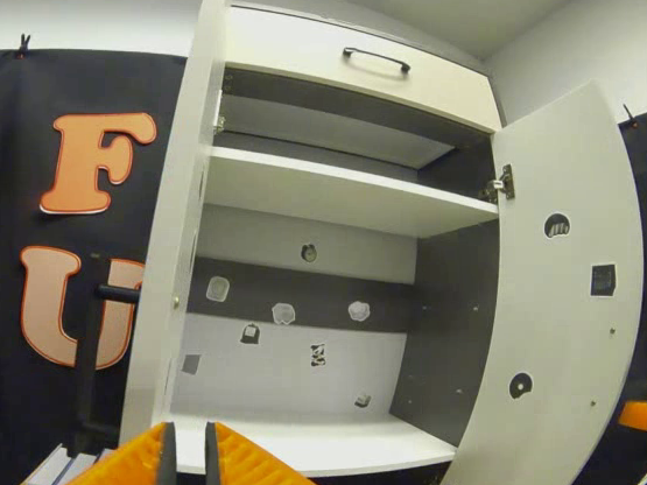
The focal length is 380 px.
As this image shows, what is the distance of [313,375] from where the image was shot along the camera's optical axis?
0.72m

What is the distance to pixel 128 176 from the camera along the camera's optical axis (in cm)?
77.8

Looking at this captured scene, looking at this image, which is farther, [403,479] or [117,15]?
[117,15]

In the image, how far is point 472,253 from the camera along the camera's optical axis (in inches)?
24.95

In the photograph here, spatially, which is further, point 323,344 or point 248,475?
point 323,344

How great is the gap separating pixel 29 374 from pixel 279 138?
0.86 m

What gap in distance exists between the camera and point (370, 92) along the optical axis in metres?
0.51

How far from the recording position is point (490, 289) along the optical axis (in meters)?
0.57

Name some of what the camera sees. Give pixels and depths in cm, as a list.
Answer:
- white shoe cabinet (339, 197): 55.8 cm
- drawer (374, 65): 51.2 cm

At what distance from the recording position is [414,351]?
743 millimetres

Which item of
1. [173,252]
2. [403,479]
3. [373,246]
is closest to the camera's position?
[173,252]

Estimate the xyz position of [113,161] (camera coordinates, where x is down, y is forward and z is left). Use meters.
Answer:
(-0.227, 0.767, 0.489)

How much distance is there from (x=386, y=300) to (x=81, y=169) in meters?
0.78

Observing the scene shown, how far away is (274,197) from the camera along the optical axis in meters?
0.58

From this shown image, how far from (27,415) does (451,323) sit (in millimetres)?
1011

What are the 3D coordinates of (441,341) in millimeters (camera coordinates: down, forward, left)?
(203, 668, -235)

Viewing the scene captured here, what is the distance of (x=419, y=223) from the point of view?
26.84 inches

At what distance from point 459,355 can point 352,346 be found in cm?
23.7
